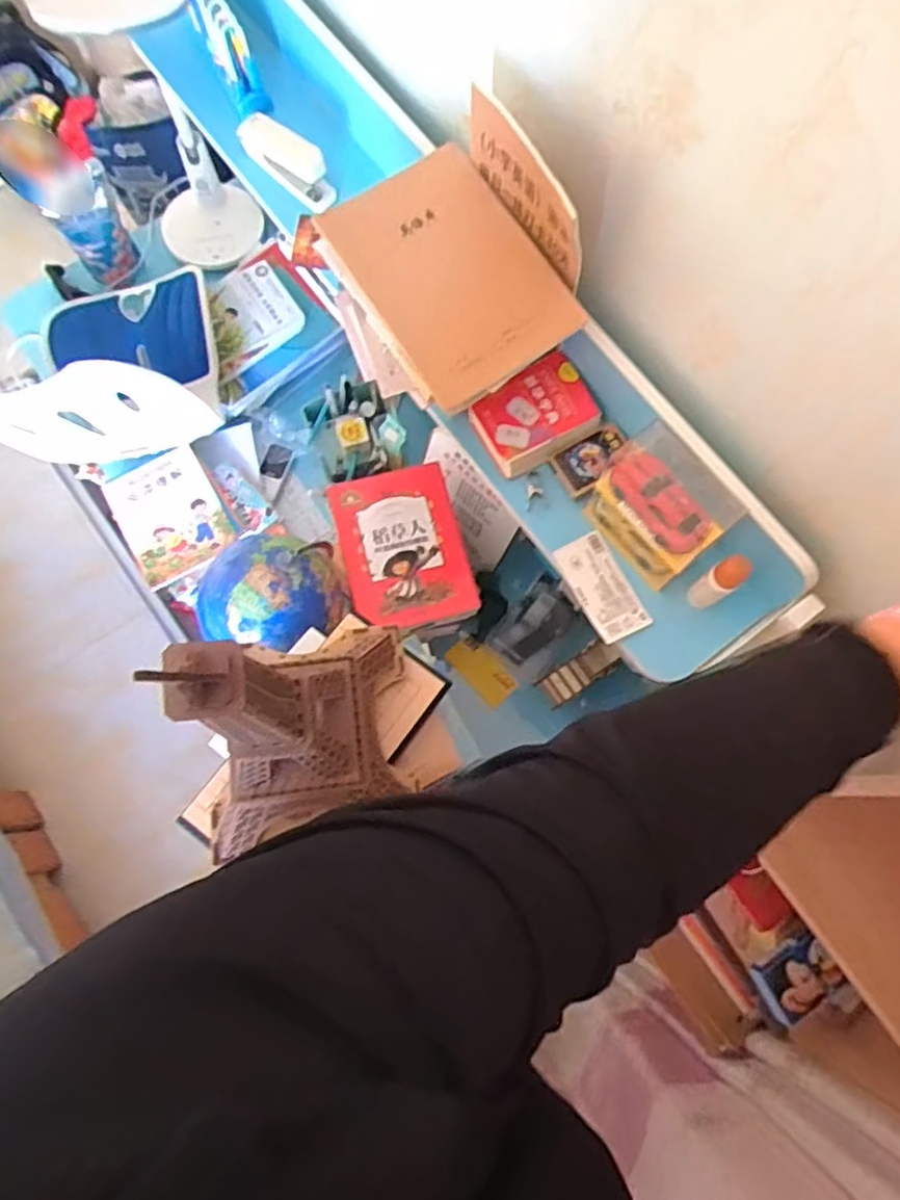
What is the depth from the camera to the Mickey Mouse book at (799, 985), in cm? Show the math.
Edge pixels: (765, 1001), (829, 954)
True size parallel to the image plane ≈ 9.6 cm
Size in pixels = √((829 - 765)² + (1001 - 954)²) = 79 px
Focal length ≈ 670 px
Depth = focal length × true size / size in pixels = 670 × 9.6 / 79 = 81.4 cm
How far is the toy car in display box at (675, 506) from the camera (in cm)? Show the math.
Edge pixels: (612, 455), (702, 553)
True size parallel to the image plane ≈ 14.4 cm
Size in pixels = √((702 - 612)² + (553 - 455)²) = 133 px
Depth = focal length × true size / size in pixels = 670 × 14.4 / 133 = 72.5 cm
